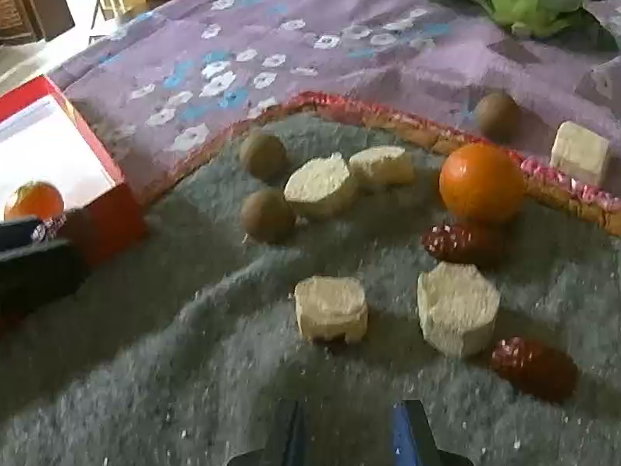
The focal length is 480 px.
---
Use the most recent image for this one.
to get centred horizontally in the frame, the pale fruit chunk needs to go left.
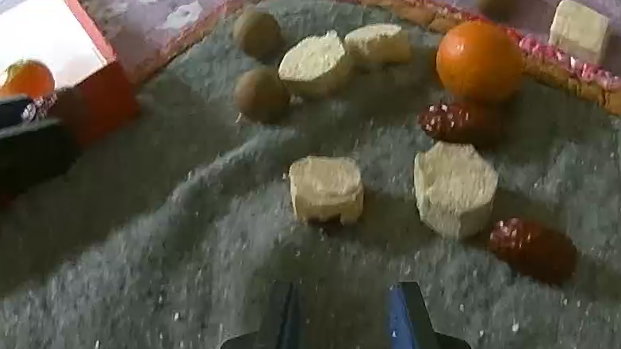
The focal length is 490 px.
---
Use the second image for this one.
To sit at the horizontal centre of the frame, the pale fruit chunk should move left.
